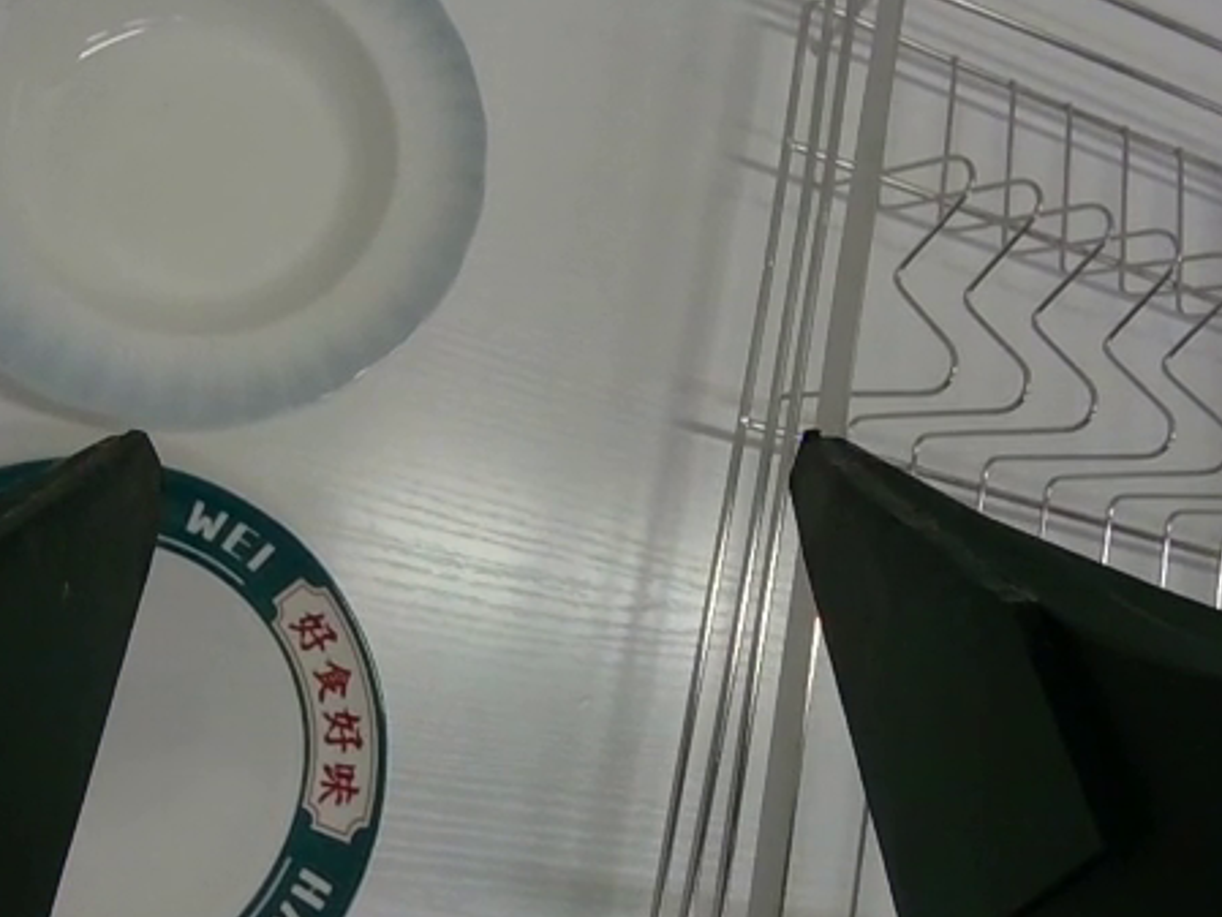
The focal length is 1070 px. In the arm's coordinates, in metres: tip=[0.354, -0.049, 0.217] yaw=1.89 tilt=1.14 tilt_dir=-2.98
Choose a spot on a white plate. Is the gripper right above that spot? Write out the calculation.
White plate: at (172, 118)
Spot straight below the gripper: (295, 535)
Offset right in the picture: about -0.045 m
Offset up in the picture: about 0.133 m
Picture right, in the arm's axes = (cos(yaw), sin(yaw)) = (cos(1.89), sin(1.89)) = (-0.314, 0.949)
Picture up, in the arm's axes = (-sin(yaw), cos(yaw)) = (-0.949, -0.314)
Move = offset right * picture right + offset up * picture up = -0.045 * (-0.314, 0.949) + 0.133 * (-0.949, -0.314) = (-0.112, -0.084) m
Target = tip + move = (0.354, -0.049) + (-0.112, -0.084) = (0.242, -0.133) m
Distance to move = sqrt((-0.112)^2 + (-0.084)^2) = 0.140 m
Lined up (within 0.02 m)? 0.140 >= 0.02, so no
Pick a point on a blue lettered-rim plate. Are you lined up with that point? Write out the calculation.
Blue lettered-rim plate: at (240, 785)
Spot straight below the gripper: (295, 535)
Offset right in the picture: about -0.012 m
Offset up in the picture: about -0.073 m
Picture right, in the arm's axes = (cos(yaw), sin(yaw)) = (cos(1.89), sin(1.89)) = (-0.314, 0.949)
Picture up, in the arm's axes = (-sin(yaw), cos(yaw)) = (-0.949, -0.314)
Move = offset right * picture right + offset up * picture up = -0.012 * (-0.314, 0.949) + (-0.073) * (-0.949, -0.314) = (0.073, 0.012) m
Target = tip + move = (0.354, -0.049) + (0.073, 0.012) = (0.427, -0.037) m
Distance to move = sqrt(0.073^2 + 0.012^2) = 0.074 m
Lined up (within 0.02 m)? 0.074 >= 0.02, so no
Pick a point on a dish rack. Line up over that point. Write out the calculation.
Dish rack: at (1068, 175)
Spot straight below the gripper: (295, 535)
Offset right in the picture: about 0.327 m
Offset up in the picture: about 0.156 m
Picture right, in the arm's axes = (cos(yaw), sin(yaw)) = (cos(1.89), sin(1.89)) = (-0.314, 0.949)
Picture up, in the arm's axes = (-sin(yaw), cos(yaw)) = (-0.949, -0.314)
Move = offset right * picture right + offset up * picture up = 0.327 * (-0.314, 0.949) + 0.156 * (-0.949, -0.314) = (-0.251, 0.261) m
Target = tip + move = (0.354, -0.049) + (-0.251, 0.261) = (0.103, 0.212) m
Distance to move = sqrt((-0.251)^2 + 0.261^2) = 0.362 m
Already lined up (within 0.02 m)? 0.362 >= 0.02, so no
